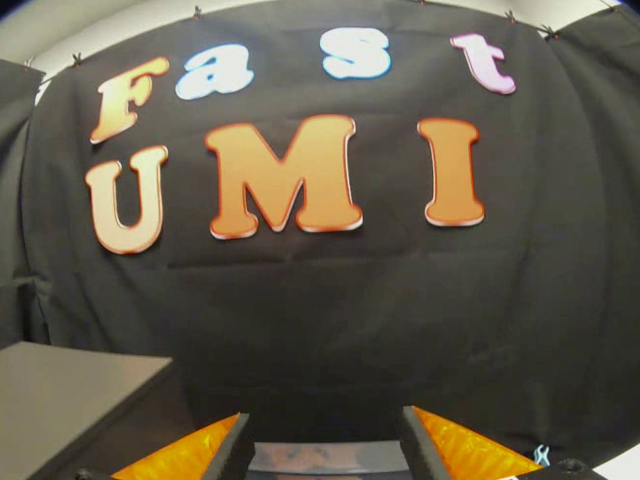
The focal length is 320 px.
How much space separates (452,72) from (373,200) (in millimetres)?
537

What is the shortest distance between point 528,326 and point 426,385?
1.214 feet

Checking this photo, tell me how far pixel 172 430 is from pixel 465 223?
811mm

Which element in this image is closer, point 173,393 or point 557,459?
point 173,393

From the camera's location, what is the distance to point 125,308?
2.816 ft

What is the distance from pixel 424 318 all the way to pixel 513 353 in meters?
0.337

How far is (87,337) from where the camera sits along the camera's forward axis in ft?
2.893

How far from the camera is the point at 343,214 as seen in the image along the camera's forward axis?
791mm

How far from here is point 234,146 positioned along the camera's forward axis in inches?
31.58

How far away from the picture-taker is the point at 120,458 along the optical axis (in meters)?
0.201

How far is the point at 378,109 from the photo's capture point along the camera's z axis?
0.782 meters

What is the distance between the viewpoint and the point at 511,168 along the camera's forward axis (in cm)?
76.1

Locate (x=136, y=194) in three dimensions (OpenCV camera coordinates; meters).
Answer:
(-0.536, -0.175, 0.828)

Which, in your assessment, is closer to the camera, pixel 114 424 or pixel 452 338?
pixel 114 424

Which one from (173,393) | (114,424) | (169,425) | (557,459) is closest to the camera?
(114,424)

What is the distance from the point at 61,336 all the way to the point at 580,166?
1.847m

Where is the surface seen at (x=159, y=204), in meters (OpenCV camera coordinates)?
(-0.448, -0.131, 0.821)

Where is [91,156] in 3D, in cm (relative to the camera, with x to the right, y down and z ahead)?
(-75.5, -36.2, 83.9)

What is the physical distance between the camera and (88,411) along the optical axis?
21.2 centimetres

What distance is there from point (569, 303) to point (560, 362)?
9.18 inches

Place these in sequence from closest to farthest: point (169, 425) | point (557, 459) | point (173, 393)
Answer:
point (169, 425) → point (173, 393) → point (557, 459)

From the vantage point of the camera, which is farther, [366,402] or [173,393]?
[366,402]

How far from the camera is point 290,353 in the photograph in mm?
814
